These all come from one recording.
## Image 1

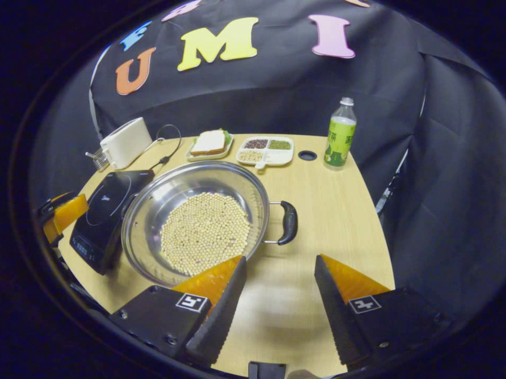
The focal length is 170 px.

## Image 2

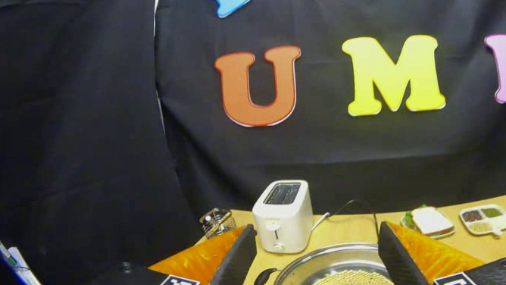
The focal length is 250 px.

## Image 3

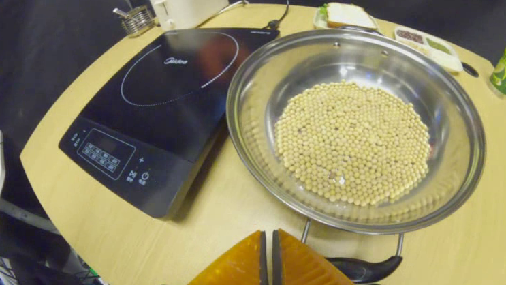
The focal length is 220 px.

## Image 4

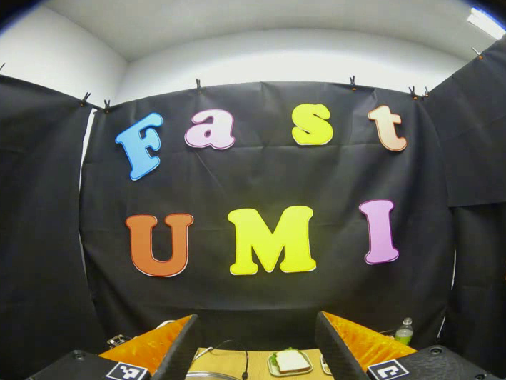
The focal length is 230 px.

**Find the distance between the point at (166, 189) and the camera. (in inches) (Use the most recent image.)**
35.2

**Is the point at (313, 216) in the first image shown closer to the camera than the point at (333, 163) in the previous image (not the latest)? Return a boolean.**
false

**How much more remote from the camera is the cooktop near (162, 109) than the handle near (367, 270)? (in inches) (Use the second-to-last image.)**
4.9

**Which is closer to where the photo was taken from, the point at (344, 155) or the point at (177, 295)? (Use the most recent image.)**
point at (177, 295)

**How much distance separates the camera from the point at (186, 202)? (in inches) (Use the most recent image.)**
34.6

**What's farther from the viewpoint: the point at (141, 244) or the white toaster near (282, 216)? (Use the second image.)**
point at (141, 244)

